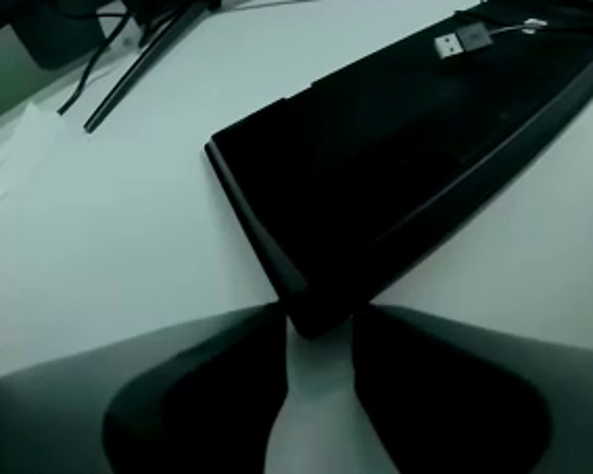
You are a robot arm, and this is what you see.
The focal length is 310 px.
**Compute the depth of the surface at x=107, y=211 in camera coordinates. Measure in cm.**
18.5 cm, roughly.

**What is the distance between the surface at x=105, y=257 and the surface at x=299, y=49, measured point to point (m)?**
My estimate is 0.210 m.

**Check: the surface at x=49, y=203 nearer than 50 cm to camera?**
yes

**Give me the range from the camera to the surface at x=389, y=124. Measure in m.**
Approximately 0.137 m.

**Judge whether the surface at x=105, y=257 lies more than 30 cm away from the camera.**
no

